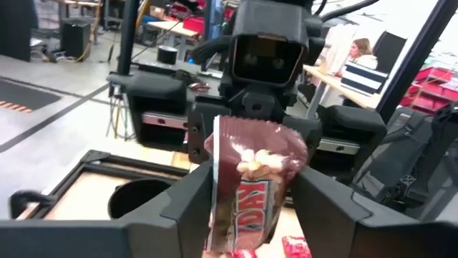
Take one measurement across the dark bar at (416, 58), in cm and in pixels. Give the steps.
Actual span ≈ 4.1 cm
Edges: (407, 53), (423, 63)
Apparent span = √((423 - 407)² + (63 - 53)²) = 19 px
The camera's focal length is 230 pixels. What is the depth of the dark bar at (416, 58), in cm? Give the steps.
Distance = focal length × actual span / apparent span = 230 × 4.1 / 19 = 49.6 cm
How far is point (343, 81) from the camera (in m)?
2.321
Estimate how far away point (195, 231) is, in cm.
7.6
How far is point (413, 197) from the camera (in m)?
0.710
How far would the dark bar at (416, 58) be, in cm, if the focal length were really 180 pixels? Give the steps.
Distance = focal length × actual span / apparent span = 180 × 4.1 / 19 = 38.8 cm
